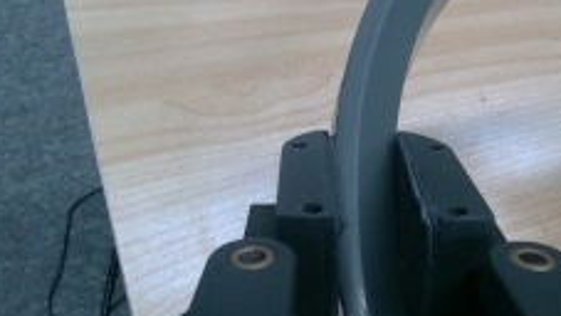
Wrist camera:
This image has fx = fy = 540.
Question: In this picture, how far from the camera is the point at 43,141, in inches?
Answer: 34.8

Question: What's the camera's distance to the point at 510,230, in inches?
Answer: 9.3

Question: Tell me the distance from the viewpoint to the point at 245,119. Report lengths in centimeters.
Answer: 24.1

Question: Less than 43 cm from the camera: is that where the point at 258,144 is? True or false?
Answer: True

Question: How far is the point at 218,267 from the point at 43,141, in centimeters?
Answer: 88.7

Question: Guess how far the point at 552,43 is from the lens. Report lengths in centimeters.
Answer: 28.5

